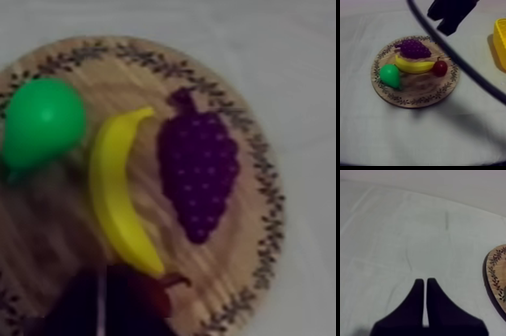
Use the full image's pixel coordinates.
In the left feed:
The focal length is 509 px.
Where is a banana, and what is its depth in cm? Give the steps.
Pixel: (119, 208)
Opposite edges: (118, 115), (130, 265)
Size in the image = √((130 - 118)² + (265 - 115)²) = 150 px
Physical size ≈ 12.3 cm
Depth = focal length × physical size / size in the image = 509 × 12.3 / 150 = 41.7 cm
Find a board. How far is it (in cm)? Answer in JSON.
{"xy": [47, 234], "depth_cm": 41.5}
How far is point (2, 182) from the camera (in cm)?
41.1
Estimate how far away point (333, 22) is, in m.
0.528
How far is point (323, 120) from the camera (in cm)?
49.9
